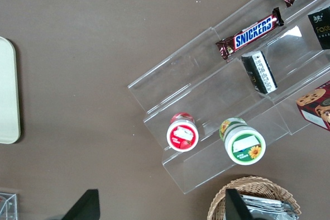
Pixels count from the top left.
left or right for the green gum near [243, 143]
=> Confirmed: right.
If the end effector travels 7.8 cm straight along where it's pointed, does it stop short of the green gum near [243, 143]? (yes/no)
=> Yes
